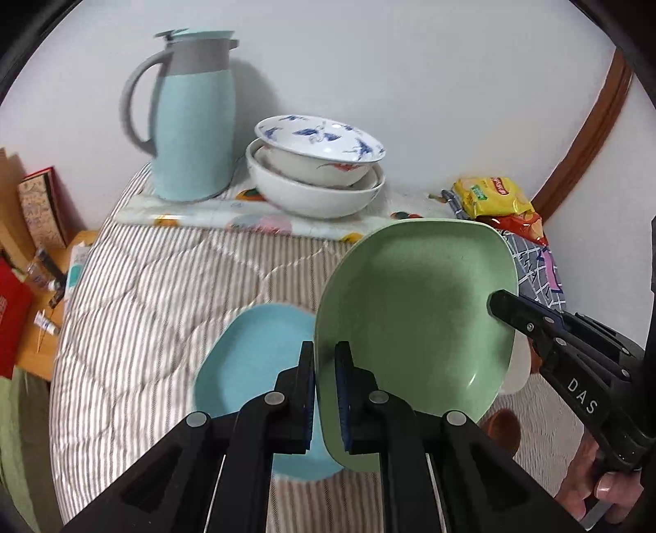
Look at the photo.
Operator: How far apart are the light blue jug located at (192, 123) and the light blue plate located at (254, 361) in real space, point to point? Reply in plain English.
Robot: Somewhere around 27.1 cm.
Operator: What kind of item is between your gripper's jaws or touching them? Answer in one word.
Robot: Bowl
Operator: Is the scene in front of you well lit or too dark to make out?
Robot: It is well lit, and the objects are easy to make out.
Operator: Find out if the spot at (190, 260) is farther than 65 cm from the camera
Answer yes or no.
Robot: no
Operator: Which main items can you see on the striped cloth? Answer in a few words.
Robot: Jug, bowls, blue plate, snack packets
